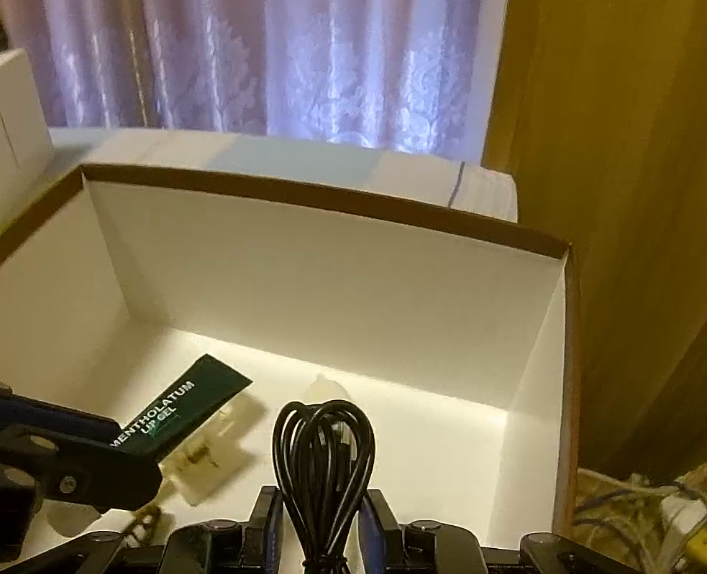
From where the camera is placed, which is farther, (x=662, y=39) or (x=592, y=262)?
(x=592, y=262)

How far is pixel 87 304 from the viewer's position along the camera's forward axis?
0.923 ft

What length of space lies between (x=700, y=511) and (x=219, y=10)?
4.686 feet

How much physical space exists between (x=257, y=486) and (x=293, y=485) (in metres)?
0.120

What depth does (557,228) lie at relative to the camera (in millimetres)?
514

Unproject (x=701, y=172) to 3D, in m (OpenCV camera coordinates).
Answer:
(0.329, -0.122, 0.429)

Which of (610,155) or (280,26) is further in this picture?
(280,26)

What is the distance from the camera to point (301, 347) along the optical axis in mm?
299

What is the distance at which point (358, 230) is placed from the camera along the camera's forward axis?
0.239m

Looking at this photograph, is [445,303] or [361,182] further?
[361,182]

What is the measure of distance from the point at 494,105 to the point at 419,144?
0.975m

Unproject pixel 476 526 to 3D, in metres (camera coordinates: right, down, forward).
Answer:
(0.060, 0.112, 0.234)

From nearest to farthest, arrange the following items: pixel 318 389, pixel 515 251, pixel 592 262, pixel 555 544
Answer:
1. pixel 555 544
2. pixel 515 251
3. pixel 318 389
4. pixel 592 262

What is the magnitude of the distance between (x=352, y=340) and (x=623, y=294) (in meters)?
0.394

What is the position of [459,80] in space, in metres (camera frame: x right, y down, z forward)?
(0.265, -0.518, 1.257)

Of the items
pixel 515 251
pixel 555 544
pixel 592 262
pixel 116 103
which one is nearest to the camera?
pixel 555 544

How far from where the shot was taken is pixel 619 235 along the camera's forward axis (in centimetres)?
49.8

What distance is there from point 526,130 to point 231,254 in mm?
316

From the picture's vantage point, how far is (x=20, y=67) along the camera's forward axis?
0.413m

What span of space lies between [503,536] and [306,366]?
150 mm

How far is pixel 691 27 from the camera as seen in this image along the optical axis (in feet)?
1.146

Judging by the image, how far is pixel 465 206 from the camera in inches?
17.39

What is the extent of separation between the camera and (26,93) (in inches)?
16.96
